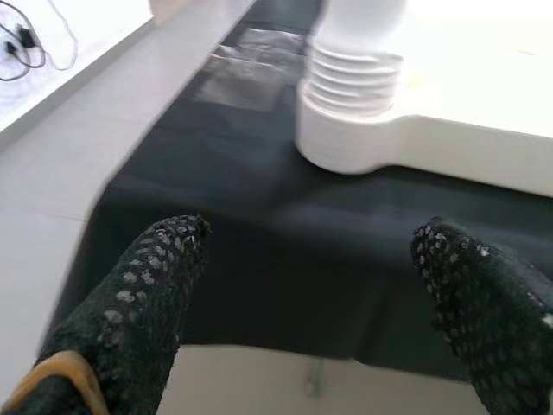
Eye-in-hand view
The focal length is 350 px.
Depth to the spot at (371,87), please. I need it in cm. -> 16.4 centimeters.
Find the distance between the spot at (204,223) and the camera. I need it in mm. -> 99 millimeters.
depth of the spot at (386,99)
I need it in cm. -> 17.2 centimeters.
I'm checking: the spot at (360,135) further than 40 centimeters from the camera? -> No.
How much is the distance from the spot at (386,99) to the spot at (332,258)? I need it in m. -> 0.084 meters.
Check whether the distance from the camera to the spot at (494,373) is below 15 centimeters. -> Yes.
